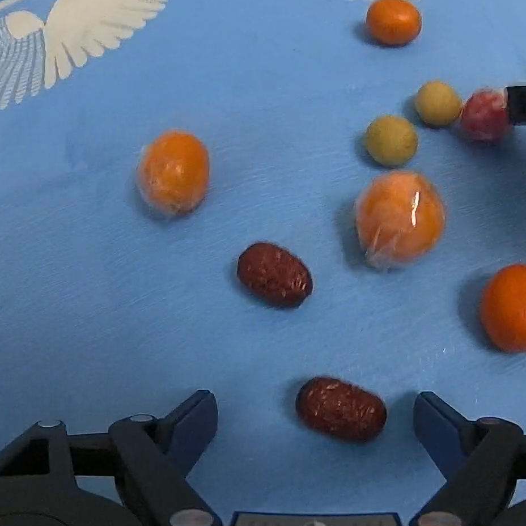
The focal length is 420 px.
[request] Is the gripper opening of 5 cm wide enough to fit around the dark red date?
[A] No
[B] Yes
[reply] [B] Yes
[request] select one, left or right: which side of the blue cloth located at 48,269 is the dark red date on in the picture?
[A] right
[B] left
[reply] [A] right
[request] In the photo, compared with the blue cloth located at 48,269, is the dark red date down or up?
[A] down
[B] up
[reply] [A] down
